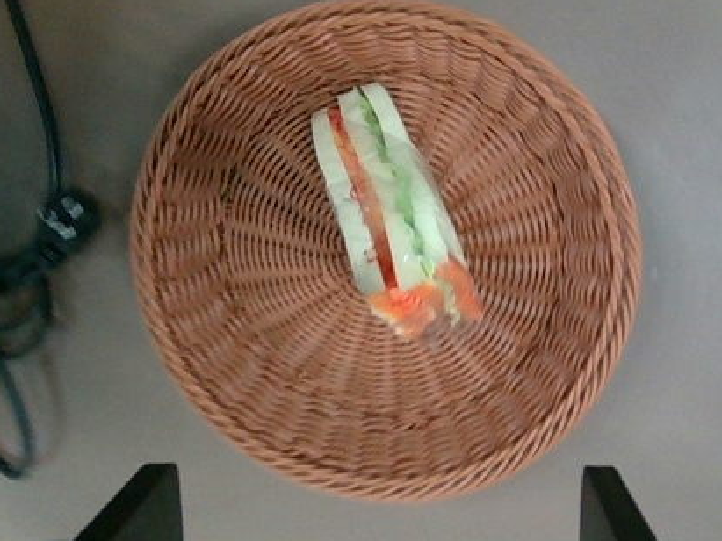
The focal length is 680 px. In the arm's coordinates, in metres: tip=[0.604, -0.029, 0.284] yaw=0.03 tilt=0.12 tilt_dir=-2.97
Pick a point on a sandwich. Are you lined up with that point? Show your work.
Sandwich: pixel (387, 213)
Where the gripper would land: (450, 298)
Gap right in the picture: about -0.031 m
Gap up in the picture: about 0.042 m
Picture right, in the arm's axes = (cos(yaw), sin(yaw)) = (cos(0.03), sin(0.03)) = (1.000, 0.030)
Picture up, in the arm's axes = (-sin(yaw), cos(yaw)) = (-0.030, 1.000)
Move = gap right * picture right + gap up * picture up = -0.031 * (1.000, 0.030) + 0.042 * (-0.030, 1.000) = (-0.032, 0.041) m
Goal = tip + move = (0.604, -0.029) + (-0.032, 0.041) = (0.572, 0.012) m
Length of the move = sqrt((-0.032)^2 + 0.041^2) = 0.052 m
Lined up (within 0.02 m)? 0.052 >= 0.02, so no
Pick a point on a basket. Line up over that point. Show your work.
Basket: pixel (241, 352)
Where the gripper would land: (450, 298)
Gap right in the picture: about -0.146 m
Gap up in the picture: about -0.059 m
Picture right, in the arm's axes = (cos(yaw), sin(yaw)) = (cos(0.03), sin(0.03)) = (1.000, 0.030)
Picture up, in the arm's axes = (-sin(yaw), cos(yaw)) = (-0.030, 1.000)
Move = gap right * picture right + gap up * picture up = -0.146 * (1.000, 0.030) + (-0.059) * (-0.030, 1.000) = (-0.144, -0.063) m
Goal = tip + move = (0.604, -0.029) + (-0.144, -0.063) = (0.460, -0.092) m
Length of the move = sqrt((-0.144)^2 + (-0.063)^2) = 0.157 m
Lined up before the move (within 0.02 m)? 0.157 >= 0.02, so no
